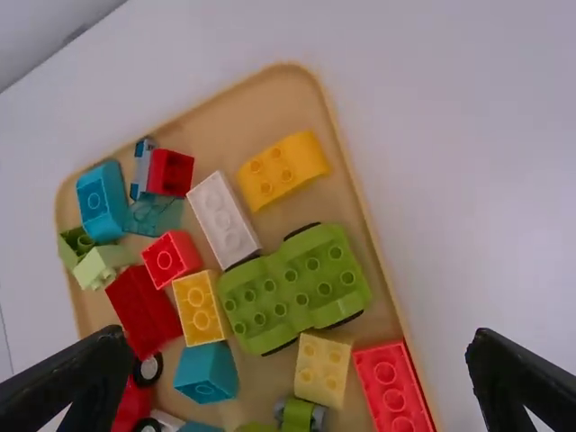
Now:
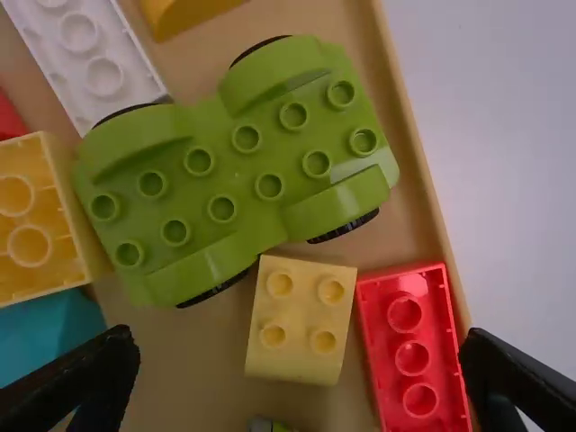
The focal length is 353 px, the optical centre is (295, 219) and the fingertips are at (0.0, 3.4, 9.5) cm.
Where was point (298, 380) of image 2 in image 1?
[319, 402]
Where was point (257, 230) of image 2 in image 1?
[297, 321]
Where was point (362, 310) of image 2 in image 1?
[357, 368]
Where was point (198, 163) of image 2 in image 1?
[269, 286]
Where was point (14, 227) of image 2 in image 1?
[196, 311]
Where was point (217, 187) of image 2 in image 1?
[277, 299]
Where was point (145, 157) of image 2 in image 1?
[246, 283]
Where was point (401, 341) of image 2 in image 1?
[385, 389]
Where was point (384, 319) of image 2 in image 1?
[372, 375]
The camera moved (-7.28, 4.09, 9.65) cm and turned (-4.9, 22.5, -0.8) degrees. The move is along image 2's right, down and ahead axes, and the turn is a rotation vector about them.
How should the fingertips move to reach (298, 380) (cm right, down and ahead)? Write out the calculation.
Match in image 1: (319, 402)
Lens distortion: small
With the camera's turn undone = (319, 402) rotated by (4.9, -22.5, 0.8) degrees = (176, 373)
Disparity in x = 176 - 298 = -122 px
Pixels from centre = 176 - 295 = -119 px
Depth = (focal length * move right - pixels from centre * move ahead) / disparity = (353 * (-7.28) - (-119) * 9.65) / (-122) = (-2569.84 - (-1148.35)) / (-122) = -1421.49 / (-122) = 11.7 cm
Right of the camera = (x - centre x) * depth / focal length = (298 - 295) * 11.7 / 353 = 0.1 cm
Down from the camera = (y - centre y) * depth / focal length = (380 - 219) * 11.7 / 353 = 5.3 cm
Offset = (right, down, depth) - fingertips = (0.1, 5.3, 11.7) - (0.0, 3.4, 9.5) = (0.1, 1.9, 2.2) cm
Between the fingers? no
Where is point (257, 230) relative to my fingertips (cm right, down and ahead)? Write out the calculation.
Match in image 1: (297, 321)
Lens distortion: small
With the camera's turn undone = (297, 321) rotated by (4.9, -22.5, 0.8) degrees = (151, 294)
Disparity in x = 151 - 257 = -106 px
Pixels from centre = 151 - 295 = -144 px
Depth = (focal length * move right - pixels from centre * move ahead) / disparity = (353 * (-7.28) - (-144) * 9.65) / (-106) = (-2569.84 - (-1389.6)) / (-106) = -1180.24 / (-106) = 11.1 cm
Right of the camera = (x - centre x) * depth / focal length = (257 - 295) * 11.1 / 353 = -1.2 cm
Down from the camera = (y - centre y) * depth / focal length = (230 - 219) * 11.1 / 353 = 0.3 cm
Offset = (right, down, depth) - fingertips = (-1.2, 0.3, 11.1) - (0.0, 3.4, 9.5) = (-1.2, -3.1, 1.6) cm
Between the fingers? no
